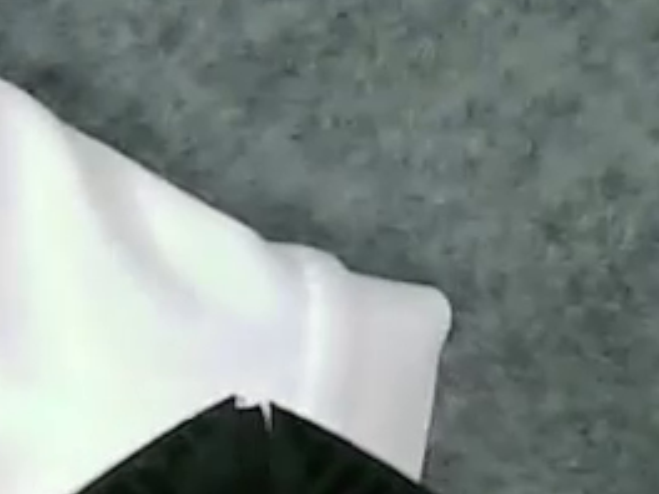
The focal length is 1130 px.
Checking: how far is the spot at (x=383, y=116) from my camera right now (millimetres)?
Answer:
I'd estimate 172 mm.
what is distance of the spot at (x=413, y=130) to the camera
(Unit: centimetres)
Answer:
The depth is 17.3 cm.
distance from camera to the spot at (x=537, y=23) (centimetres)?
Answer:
17.1 cm, roughly.
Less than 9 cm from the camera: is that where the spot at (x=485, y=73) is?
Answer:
No
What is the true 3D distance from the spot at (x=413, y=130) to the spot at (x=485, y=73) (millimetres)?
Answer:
Around 14 mm.
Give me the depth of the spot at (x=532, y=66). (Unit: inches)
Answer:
6.8 in from the camera.
